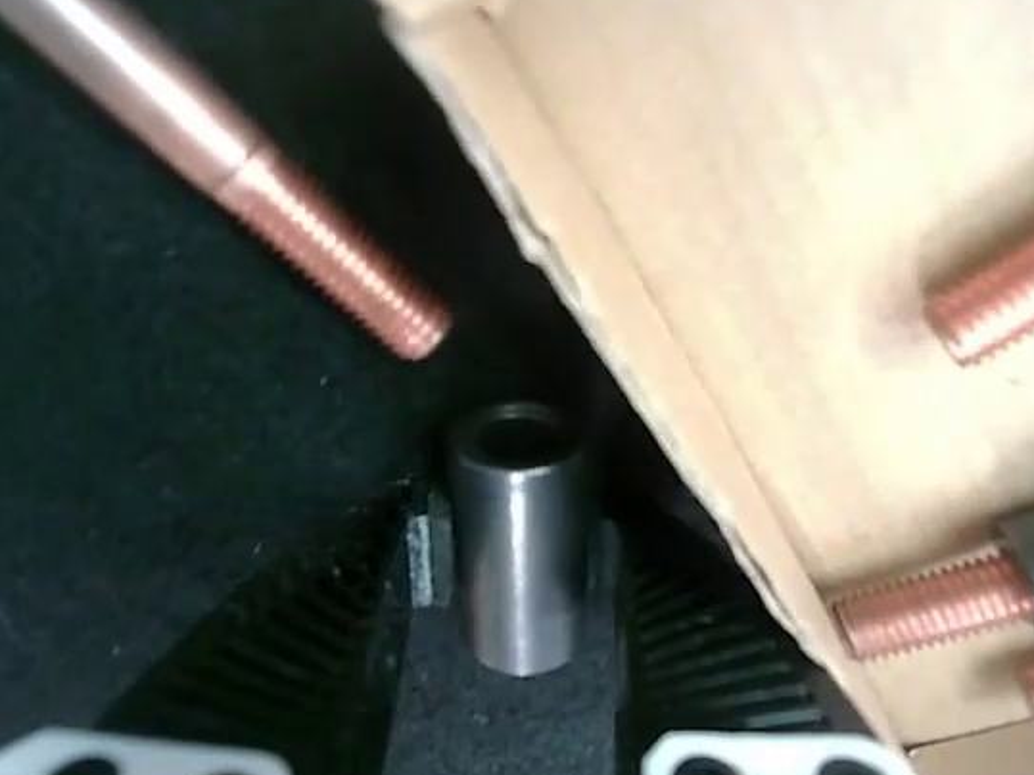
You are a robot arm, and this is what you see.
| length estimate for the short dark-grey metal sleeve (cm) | 3.9 |
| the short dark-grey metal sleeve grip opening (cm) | 1.8 |
